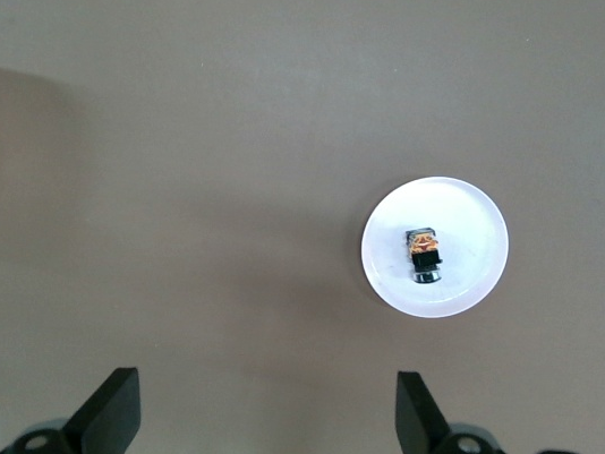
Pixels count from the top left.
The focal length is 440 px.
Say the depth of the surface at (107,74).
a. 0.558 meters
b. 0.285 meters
a. 0.558 meters
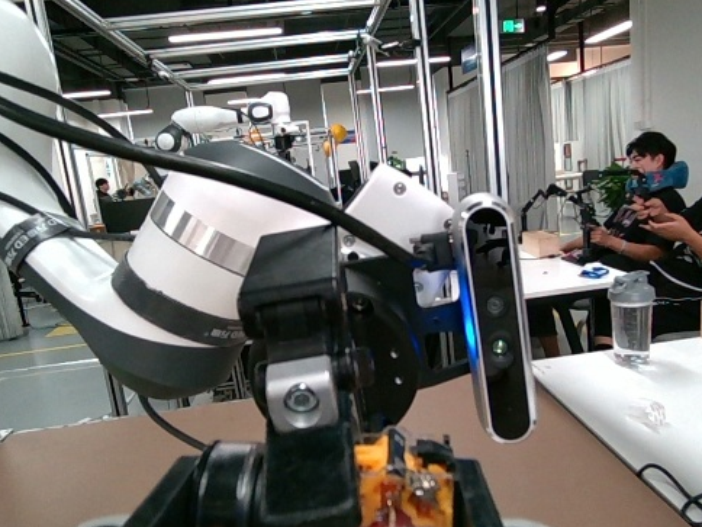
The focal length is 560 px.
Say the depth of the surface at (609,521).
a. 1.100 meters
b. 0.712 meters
b. 0.712 meters
